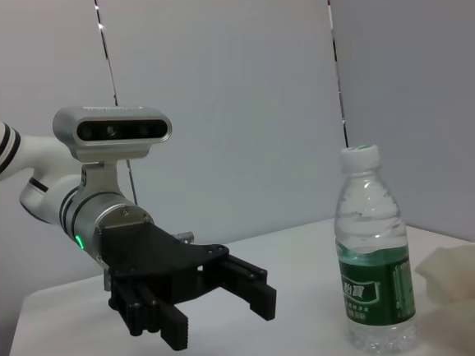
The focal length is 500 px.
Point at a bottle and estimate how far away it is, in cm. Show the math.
Position in the image: (370, 227)
Opposite edges: (360, 146), (384, 353)
Span in the image = √((384 − 360)² + (353 − 146)²) = 208 px
True span ≈ 17.7 cm
Distance from the camera = focal length × true span ÷ span in the image = 500 × 17.7 ÷ 208 = 42.5 cm
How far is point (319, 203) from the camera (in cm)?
92.7
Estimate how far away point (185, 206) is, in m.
0.859
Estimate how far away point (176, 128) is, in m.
0.843
